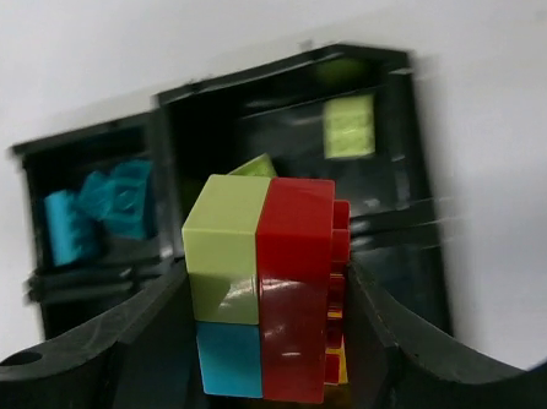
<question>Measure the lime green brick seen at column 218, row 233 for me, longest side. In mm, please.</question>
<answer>43 mm</answer>
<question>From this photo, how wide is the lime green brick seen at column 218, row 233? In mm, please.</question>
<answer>18 mm</answer>
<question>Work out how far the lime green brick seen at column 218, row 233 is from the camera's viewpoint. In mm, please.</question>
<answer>122 mm</answer>
